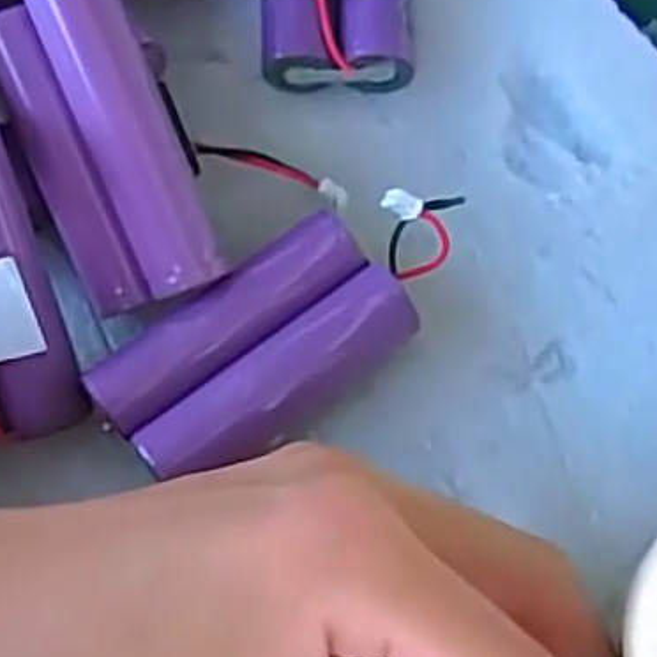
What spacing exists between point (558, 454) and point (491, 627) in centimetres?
7.8

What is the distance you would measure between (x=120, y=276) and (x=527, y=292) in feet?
0.298

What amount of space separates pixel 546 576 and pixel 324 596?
0.181 ft

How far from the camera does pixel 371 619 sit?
16.6cm

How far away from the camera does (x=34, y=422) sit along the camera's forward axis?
0.787 ft

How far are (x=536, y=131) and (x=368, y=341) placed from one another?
0.233 ft

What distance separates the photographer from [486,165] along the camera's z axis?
26.7 cm

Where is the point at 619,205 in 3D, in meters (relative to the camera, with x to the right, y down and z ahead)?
(0.068, -0.028, 0.257)

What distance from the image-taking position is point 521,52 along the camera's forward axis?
10.90 inches

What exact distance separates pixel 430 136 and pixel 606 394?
3.02 inches

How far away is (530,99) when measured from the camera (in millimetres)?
274

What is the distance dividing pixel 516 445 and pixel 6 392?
4.33 inches

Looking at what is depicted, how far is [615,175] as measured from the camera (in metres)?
0.261

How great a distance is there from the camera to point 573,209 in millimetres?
258

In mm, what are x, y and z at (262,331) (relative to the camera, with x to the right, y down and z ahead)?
(-14, 1, 241)

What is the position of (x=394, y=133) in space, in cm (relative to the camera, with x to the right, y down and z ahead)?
(1.6, -4.7, 27.3)

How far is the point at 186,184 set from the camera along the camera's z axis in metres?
0.238

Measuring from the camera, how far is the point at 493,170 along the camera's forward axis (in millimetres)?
266
